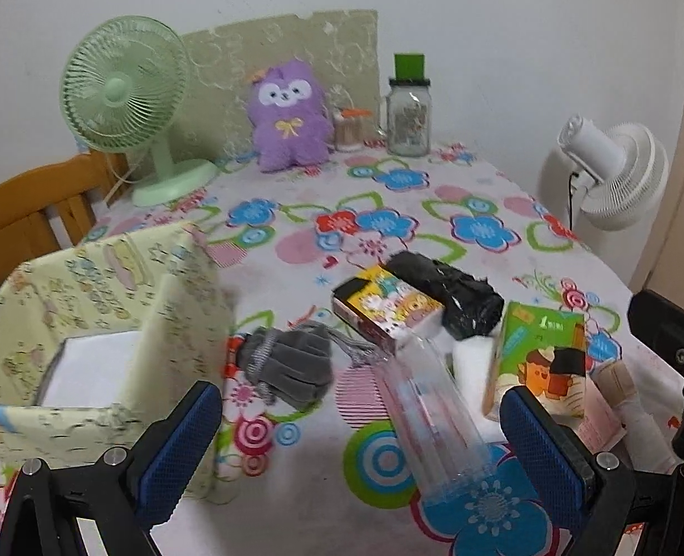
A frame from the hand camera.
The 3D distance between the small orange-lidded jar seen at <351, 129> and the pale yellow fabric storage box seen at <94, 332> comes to 0.52 meters.
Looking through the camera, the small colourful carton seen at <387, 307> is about 0.25 meters away.
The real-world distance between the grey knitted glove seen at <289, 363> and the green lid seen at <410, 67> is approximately 0.51 meters.
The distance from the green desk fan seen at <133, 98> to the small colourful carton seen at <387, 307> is 0.45 meters.
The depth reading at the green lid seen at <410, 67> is 0.48 meters.
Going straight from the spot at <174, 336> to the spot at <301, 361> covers 0.08 meters.
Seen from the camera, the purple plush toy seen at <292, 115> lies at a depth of 0.52 meters.
